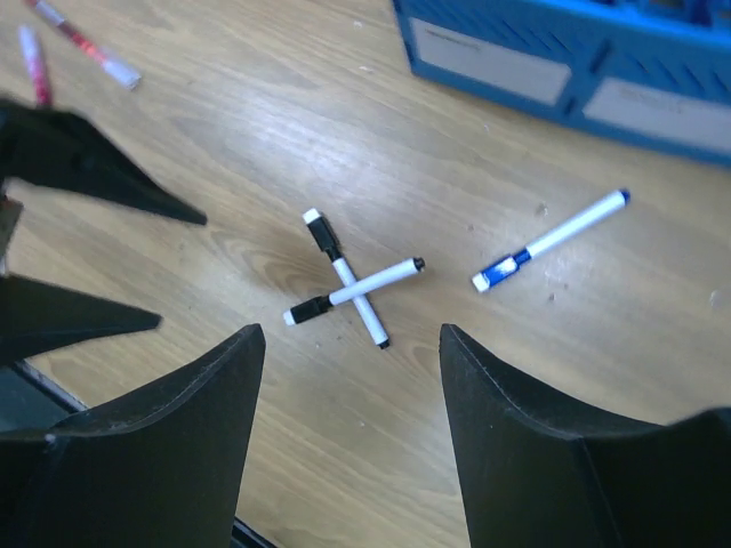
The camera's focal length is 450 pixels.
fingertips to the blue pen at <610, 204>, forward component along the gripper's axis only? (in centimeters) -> Approx. 13.3 centimeters
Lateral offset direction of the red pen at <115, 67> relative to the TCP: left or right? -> Left
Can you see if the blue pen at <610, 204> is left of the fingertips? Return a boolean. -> False
